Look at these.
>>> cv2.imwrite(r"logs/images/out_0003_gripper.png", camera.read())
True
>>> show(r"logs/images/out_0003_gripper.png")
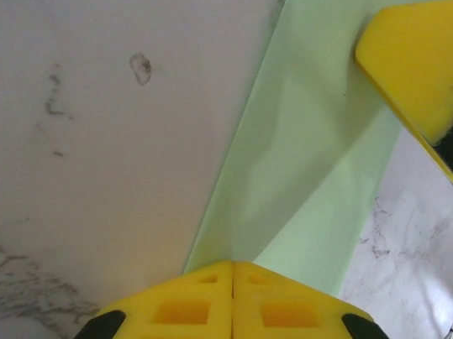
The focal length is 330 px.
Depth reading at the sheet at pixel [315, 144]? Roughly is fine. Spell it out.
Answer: Ten centimetres
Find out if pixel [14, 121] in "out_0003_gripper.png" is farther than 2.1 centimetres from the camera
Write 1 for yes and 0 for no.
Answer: 1
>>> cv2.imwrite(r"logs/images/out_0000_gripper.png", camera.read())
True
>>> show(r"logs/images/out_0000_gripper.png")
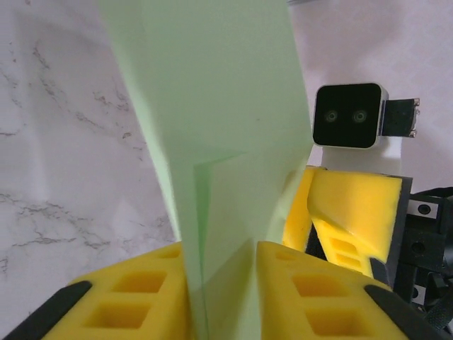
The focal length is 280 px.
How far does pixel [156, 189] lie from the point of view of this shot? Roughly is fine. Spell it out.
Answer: Thirty-three centimetres
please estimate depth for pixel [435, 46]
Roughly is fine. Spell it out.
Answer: Fifty-nine centimetres
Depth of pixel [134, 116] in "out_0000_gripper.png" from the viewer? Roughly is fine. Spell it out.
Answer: Thirty centimetres
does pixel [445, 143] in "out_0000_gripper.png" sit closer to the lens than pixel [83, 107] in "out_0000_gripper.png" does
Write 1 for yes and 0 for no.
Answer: 0
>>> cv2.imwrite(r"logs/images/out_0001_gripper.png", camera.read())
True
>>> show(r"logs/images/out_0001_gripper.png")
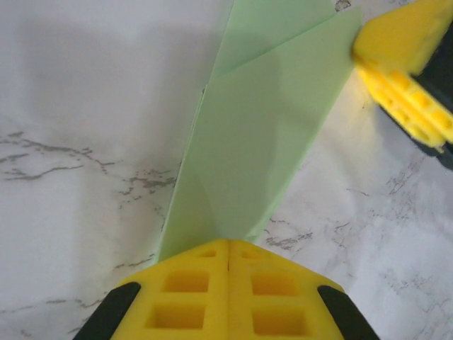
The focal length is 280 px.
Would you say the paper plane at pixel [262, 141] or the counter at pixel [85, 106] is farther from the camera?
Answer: The paper plane
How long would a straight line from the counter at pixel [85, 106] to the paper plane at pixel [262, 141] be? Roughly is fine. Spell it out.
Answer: Six centimetres
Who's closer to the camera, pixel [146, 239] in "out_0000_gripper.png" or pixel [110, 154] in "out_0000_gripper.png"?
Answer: Pixel [110, 154] in "out_0000_gripper.png"
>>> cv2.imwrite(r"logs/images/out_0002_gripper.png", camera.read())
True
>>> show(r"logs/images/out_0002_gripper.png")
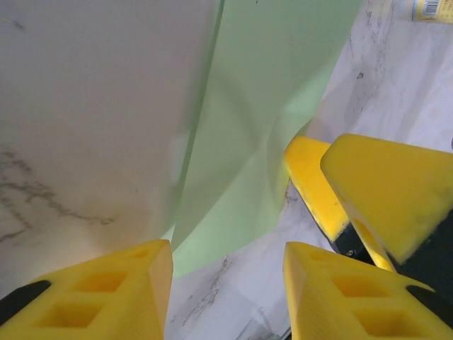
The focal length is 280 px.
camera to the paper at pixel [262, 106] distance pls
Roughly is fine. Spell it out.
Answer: Twelve centimetres
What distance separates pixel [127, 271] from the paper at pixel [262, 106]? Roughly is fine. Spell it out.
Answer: Eight centimetres
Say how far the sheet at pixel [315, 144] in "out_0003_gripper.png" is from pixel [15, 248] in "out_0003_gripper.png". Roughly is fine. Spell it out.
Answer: Eight centimetres
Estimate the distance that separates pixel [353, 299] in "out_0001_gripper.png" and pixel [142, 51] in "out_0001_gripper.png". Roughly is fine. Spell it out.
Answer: Sixteen centimetres
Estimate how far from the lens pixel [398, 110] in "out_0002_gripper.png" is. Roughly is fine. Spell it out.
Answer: Forty-three centimetres
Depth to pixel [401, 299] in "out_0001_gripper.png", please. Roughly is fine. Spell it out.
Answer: Twenty centimetres
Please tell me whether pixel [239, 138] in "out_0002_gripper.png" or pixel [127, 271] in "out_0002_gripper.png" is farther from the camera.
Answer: Pixel [239, 138] in "out_0002_gripper.png"
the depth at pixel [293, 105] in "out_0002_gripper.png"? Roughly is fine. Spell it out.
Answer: Fourteen centimetres
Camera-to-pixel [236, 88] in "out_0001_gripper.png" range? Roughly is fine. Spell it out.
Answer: Nine centimetres
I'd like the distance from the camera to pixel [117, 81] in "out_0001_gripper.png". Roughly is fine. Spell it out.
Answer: Seven centimetres
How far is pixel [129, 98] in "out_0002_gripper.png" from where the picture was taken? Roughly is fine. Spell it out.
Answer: Seven centimetres
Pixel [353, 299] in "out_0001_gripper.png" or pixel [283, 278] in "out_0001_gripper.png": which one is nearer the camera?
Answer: Pixel [283, 278] in "out_0001_gripper.png"
